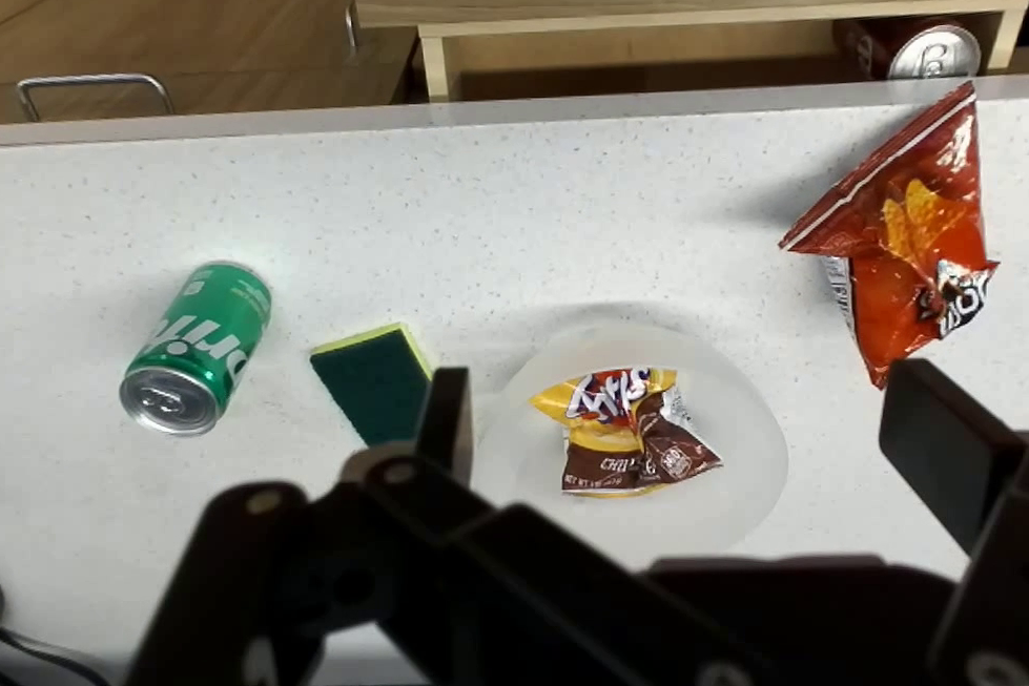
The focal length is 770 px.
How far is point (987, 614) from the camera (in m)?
0.076
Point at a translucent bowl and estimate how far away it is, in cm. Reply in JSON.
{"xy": [746, 473], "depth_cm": 52.1}
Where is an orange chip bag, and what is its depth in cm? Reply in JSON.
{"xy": [914, 241], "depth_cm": 41.6}
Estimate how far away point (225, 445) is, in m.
0.598
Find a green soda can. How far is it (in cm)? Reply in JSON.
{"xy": [200, 347], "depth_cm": 43.0}
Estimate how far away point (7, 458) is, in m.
0.607
